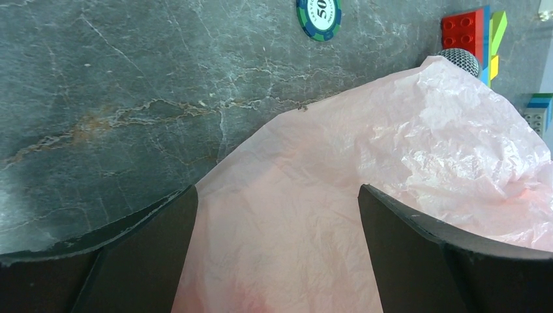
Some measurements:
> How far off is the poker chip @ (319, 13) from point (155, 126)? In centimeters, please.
12.8 centimeters.
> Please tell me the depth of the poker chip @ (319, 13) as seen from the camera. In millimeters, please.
186 millimeters.
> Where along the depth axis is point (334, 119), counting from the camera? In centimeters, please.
18.7 centimeters.
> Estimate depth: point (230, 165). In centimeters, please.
16.5 centimeters.
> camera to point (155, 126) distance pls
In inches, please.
5.4 inches.
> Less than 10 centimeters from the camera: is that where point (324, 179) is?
No.
